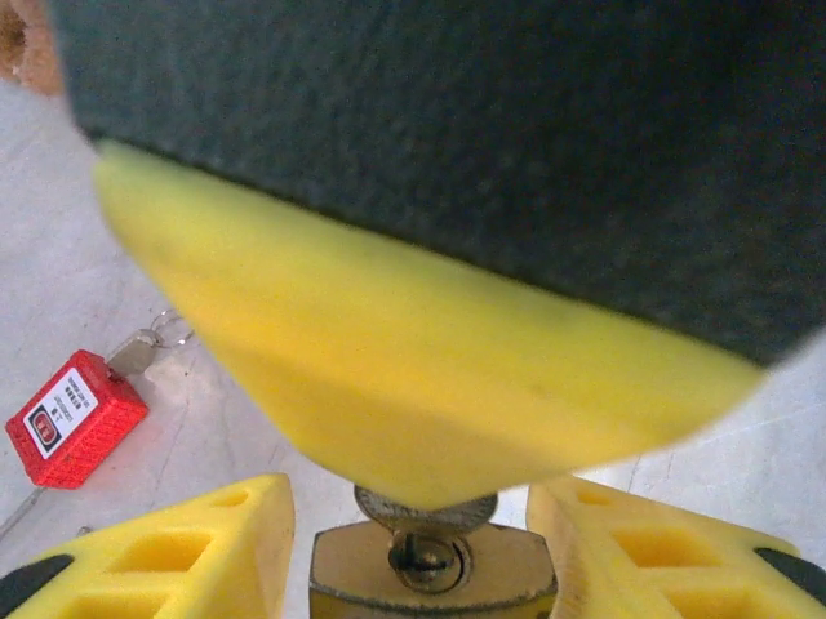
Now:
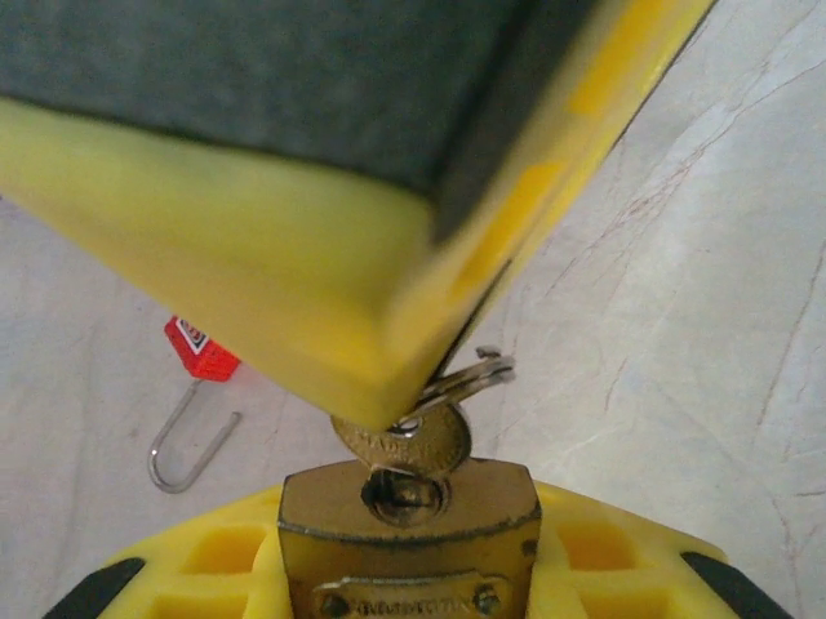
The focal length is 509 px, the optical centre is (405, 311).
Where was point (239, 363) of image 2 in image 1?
[96, 467]
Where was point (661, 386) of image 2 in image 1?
hidden
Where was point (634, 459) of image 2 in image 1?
hidden
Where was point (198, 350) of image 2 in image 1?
[47, 453]
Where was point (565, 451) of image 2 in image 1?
hidden
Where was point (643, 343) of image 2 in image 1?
hidden
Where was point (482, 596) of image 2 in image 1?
moved
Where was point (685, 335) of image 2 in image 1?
hidden
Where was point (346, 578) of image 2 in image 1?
moved
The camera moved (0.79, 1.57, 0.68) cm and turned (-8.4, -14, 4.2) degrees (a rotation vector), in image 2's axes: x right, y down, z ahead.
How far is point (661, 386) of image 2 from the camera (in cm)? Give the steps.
Same point in image 1: hidden, so can't triangulate
Estimated depth ≈ 14.8 cm
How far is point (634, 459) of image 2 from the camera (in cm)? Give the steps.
Same point in image 1: hidden, so can't triangulate
Estimated depth ≈ 14.7 cm
